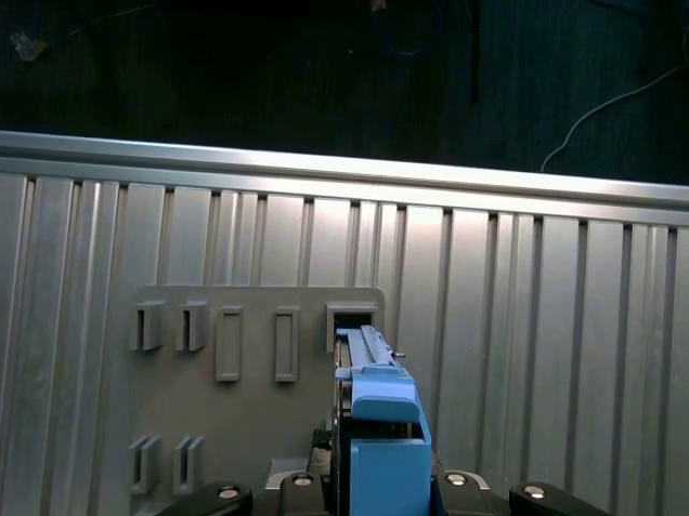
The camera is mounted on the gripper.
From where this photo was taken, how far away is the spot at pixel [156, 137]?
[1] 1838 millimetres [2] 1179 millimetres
2
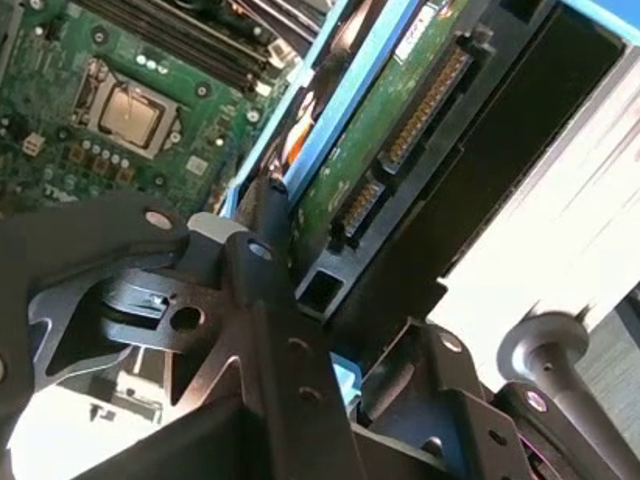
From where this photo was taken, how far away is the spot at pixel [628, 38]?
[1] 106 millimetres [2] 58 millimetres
1
